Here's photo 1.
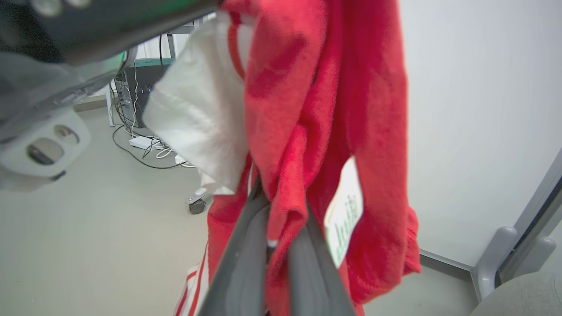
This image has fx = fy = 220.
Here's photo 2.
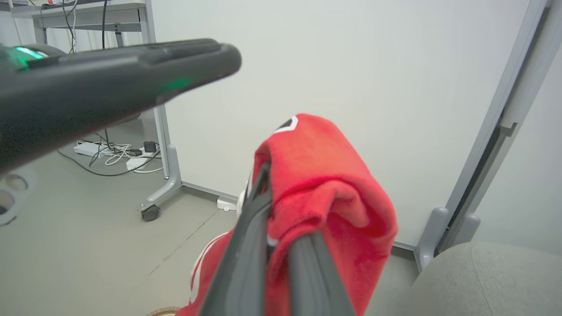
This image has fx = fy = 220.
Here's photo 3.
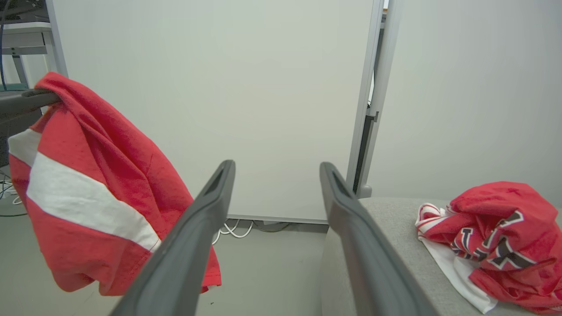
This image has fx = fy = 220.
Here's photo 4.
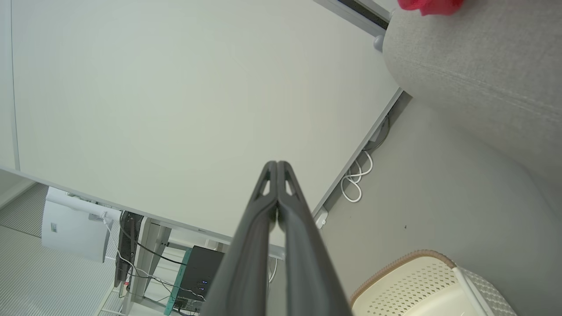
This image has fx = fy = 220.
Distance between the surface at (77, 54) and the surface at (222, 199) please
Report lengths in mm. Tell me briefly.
Somewhere around 667 mm.
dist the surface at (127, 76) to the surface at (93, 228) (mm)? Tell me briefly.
Straight line: 961 mm.
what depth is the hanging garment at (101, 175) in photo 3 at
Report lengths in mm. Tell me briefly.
Depth: 174 mm.
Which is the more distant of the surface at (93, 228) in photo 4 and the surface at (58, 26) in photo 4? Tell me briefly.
I'd go with the surface at (93, 228) in photo 4.
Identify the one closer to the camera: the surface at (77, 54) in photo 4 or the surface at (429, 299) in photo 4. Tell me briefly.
The surface at (429, 299) in photo 4, I think.
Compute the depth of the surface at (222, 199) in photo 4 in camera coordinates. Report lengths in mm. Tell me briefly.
The surface at (222, 199) in photo 4 sits about 897 mm away.
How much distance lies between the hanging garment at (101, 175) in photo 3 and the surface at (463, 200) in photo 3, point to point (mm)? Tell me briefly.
roughly 419 mm
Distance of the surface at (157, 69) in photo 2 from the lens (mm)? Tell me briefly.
Approximately 92 mm.
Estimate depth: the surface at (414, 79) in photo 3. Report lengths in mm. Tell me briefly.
The surface at (414, 79) in photo 3 sits about 618 mm away.
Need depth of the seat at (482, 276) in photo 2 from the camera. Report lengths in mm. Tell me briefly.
Depth: 294 mm.
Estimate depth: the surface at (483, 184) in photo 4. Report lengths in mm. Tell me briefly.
The surface at (483, 184) in photo 4 sits about 449 mm away.
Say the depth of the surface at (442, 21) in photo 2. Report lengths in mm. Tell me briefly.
The surface at (442, 21) in photo 2 sits about 438 mm away.
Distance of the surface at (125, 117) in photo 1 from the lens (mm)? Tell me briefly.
1677 mm, roughly.
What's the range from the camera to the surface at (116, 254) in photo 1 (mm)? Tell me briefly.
Depth: 684 mm.
